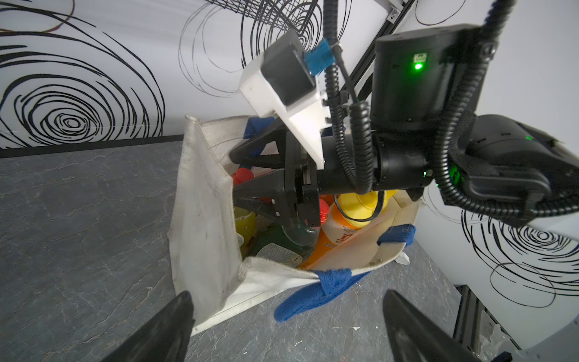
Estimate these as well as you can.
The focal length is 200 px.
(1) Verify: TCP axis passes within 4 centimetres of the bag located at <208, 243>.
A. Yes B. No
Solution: B.
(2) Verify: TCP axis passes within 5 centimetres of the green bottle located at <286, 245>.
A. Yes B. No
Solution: B.
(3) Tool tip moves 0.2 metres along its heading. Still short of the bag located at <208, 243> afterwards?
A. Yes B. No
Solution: B.
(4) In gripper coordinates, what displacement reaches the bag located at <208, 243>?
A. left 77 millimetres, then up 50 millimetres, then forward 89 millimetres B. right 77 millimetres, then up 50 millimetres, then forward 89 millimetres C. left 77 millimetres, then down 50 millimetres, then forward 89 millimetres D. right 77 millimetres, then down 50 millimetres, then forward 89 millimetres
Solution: C.
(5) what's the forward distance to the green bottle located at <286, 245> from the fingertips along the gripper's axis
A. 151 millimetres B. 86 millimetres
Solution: A.
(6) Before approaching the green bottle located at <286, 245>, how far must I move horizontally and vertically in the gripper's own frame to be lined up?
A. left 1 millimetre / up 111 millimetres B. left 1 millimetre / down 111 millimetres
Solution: B.
